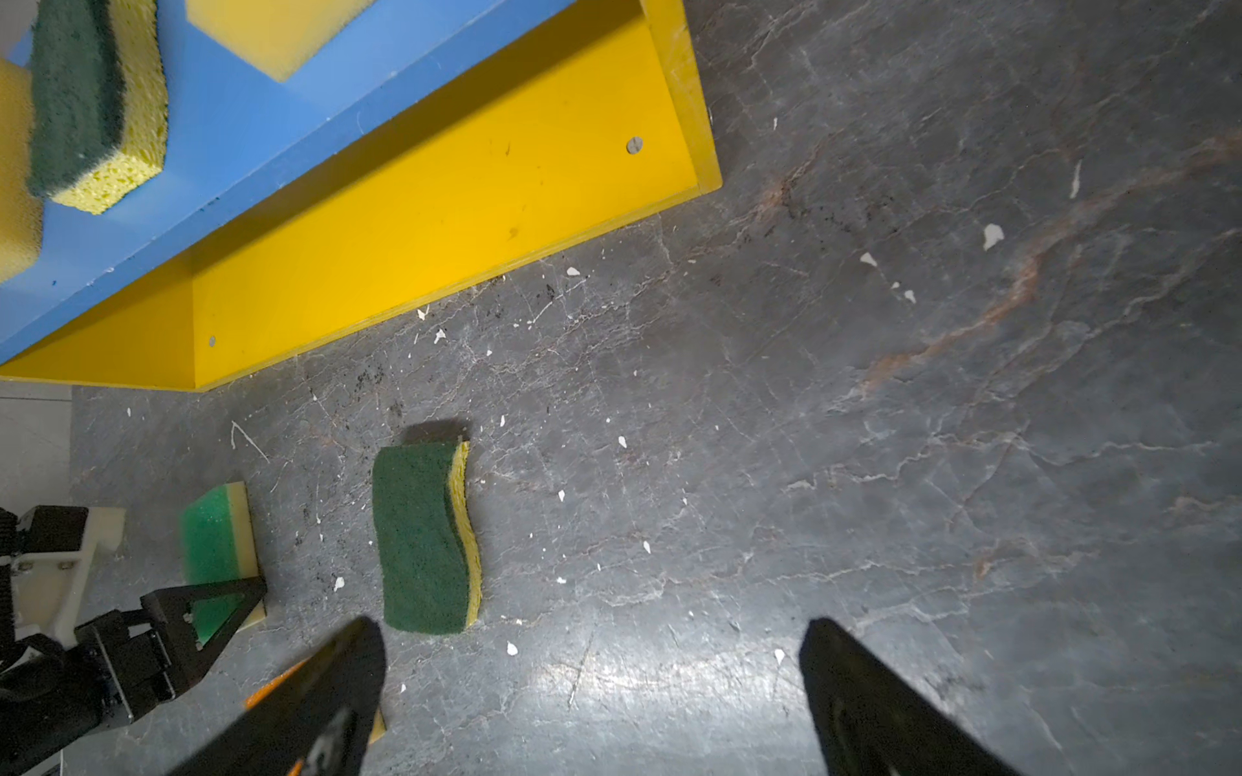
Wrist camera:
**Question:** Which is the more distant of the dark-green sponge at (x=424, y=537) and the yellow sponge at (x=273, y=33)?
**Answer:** The dark-green sponge

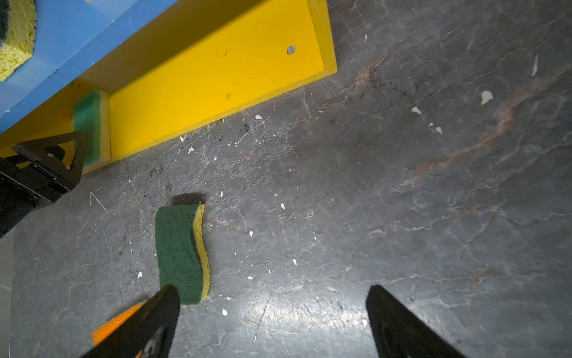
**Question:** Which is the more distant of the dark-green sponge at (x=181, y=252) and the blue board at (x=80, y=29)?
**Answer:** The dark-green sponge

